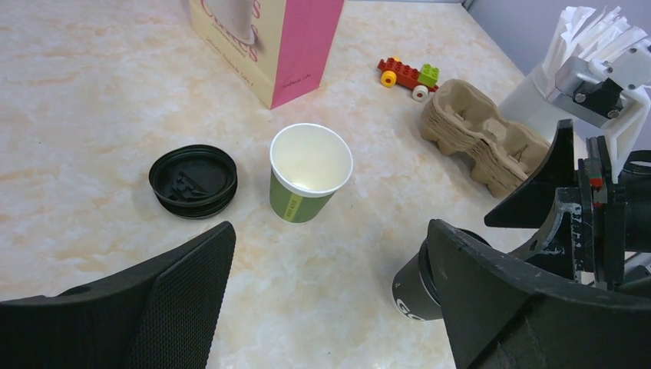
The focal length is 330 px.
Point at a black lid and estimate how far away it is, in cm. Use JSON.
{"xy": [193, 173], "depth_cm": 38.8}
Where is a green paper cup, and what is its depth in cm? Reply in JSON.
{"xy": [310, 155], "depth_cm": 39.0}
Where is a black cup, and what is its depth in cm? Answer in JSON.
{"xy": [417, 299], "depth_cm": 34.0}
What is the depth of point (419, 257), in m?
0.328
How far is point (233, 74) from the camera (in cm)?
52.7
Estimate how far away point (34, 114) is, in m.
0.401
